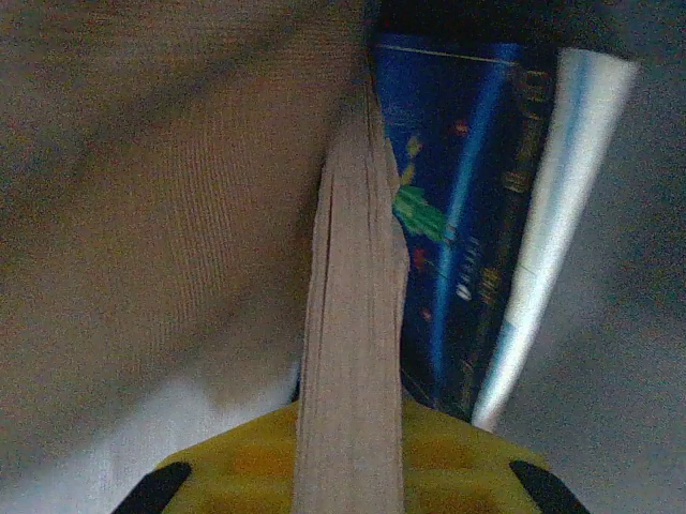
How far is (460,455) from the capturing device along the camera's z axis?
66mm

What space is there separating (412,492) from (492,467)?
13 millimetres

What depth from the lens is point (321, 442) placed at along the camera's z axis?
0.059 m

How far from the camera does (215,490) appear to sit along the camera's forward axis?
0.057m

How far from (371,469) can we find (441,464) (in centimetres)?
1.8

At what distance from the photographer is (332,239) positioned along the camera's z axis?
72 millimetres

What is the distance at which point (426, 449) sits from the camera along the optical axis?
0.232ft

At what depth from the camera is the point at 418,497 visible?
5.8 centimetres

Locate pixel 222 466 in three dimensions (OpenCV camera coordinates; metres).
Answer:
(-0.018, 0.032, 0.063)

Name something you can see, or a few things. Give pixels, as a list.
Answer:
- book (450,193)

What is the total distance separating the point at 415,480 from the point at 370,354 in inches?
0.73

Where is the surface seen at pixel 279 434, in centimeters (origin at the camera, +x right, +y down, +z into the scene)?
(-1.1, 3.1, 7.3)

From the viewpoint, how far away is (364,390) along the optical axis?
2.42 inches

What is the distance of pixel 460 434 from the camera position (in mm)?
71
